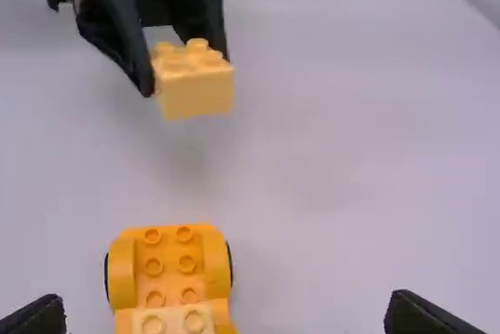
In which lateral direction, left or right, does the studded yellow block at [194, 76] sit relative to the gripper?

Looks like left.

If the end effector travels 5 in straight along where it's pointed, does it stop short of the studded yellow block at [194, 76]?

no

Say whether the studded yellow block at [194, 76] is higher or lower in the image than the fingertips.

The studded yellow block at [194, 76] is higher in the image.

